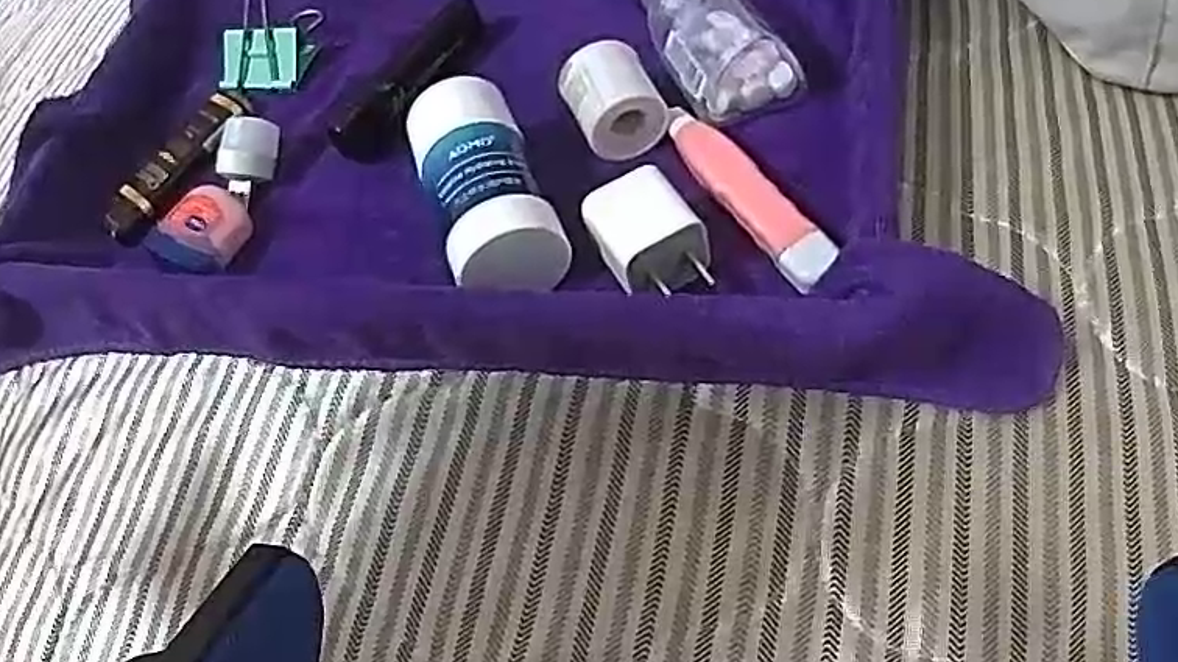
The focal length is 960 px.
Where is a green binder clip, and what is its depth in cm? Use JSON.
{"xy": [270, 49], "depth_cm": 36.1}
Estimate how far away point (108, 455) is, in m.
0.278
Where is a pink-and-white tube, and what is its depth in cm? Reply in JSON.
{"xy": [753, 193], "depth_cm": 29.6}
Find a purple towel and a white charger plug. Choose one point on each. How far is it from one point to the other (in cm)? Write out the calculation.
Purple towel: at (463, 334), depth ≈ 26.0 cm
White charger plug: at (647, 228), depth ≈ 27.5 cm
Gap in the image plane ≈ 5.9 cm
Depth gap = 27.5 - 26.0 = 1.5 cm
Total distance = √(gap in the image plane² + depth gap²) = √(5.9² + 1.5²) = 6.1 cm
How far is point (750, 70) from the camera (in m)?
0.321
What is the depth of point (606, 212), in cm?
28.0
